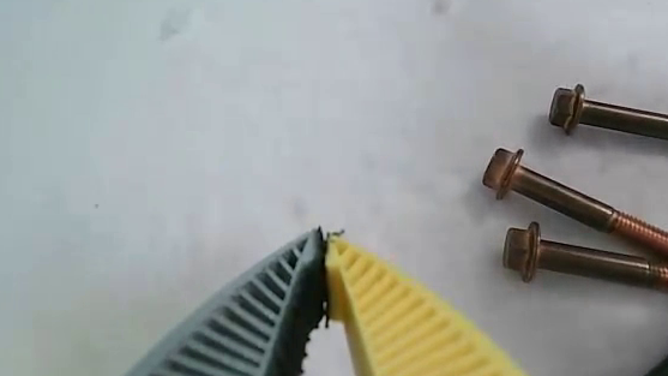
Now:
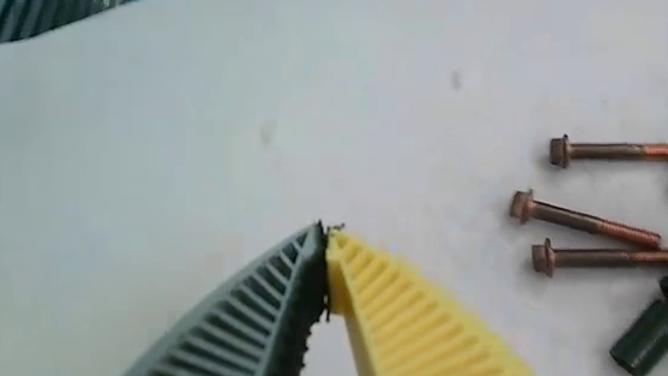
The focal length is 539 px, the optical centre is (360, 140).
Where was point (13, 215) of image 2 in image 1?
out of view
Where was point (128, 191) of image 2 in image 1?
out of view
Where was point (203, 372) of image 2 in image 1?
on the gripper
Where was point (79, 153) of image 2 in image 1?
out of view
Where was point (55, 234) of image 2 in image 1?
out of view
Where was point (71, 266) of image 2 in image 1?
out of view
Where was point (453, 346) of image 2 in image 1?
on the gripper
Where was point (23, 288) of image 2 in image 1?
out of view
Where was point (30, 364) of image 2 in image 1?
out of view
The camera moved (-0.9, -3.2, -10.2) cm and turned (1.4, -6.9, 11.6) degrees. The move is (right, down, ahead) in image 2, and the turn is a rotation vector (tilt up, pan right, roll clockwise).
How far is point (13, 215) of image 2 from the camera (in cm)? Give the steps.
Match in image 1: out of view, so can't triangulate
Estimated depth: about 48.6 cm
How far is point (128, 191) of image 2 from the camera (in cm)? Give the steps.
Match in image 1: out of view, so can't triangulate
Estimated depth: about 44.4 cm
